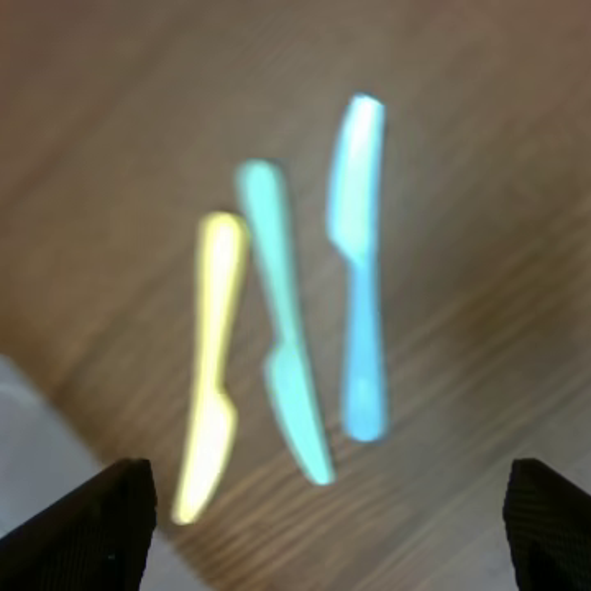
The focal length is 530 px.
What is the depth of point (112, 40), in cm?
28.5
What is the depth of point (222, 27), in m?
0.275
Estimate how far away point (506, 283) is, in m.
0.266
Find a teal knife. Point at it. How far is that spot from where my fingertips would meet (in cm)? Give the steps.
Where the fingertips would meet: at (319, 489), depth ≈ 9.5 cm
Teal knife: at (261, 181), depth ≈ 27.8 cm
Forward = object depth − fingertip depth = 27.8 − 9.5 = 18.3 cm
Right of the fingertips ≈ -3.0 cm
Down from the fingertips ≈ -9.3 cm
Straight-line distance = √(forward² + right² + down²) = √(18.3² + (-3.0)² + (-9.3)²) = 20.7 cm
